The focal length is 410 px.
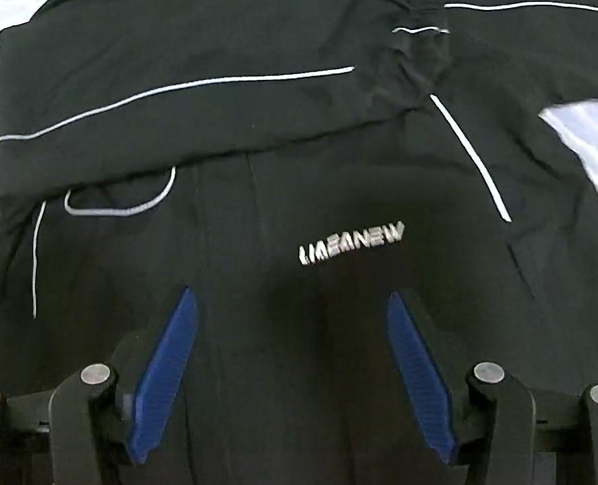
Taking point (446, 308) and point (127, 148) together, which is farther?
point (127, 148)

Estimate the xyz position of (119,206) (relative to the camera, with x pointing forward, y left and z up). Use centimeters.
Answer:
(30.7, 14.4, 2.6)

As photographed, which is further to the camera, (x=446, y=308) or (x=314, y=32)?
(x=314, y=32)

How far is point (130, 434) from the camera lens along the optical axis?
0.07 m

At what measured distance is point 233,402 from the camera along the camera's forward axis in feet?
0.87

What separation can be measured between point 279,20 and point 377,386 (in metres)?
0.30

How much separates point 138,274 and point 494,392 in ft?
0.89

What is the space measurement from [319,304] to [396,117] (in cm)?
14.9

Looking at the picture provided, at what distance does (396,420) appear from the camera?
0.24m

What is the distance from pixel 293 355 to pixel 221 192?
129mm

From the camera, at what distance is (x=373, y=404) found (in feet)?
0.82

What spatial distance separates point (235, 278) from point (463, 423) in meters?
0.23

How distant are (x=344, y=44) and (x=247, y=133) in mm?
111

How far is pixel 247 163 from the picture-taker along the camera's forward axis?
0.30m

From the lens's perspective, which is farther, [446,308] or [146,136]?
[146,136]

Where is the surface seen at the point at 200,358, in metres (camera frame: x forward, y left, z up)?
(0.276, 0.068, -0.083)

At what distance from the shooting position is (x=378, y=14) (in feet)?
1.01

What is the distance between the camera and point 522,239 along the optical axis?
259 millimetres

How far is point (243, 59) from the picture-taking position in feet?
1.05

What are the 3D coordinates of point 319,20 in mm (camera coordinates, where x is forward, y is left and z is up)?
(316, -18, 190)

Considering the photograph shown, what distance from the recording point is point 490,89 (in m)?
0.28
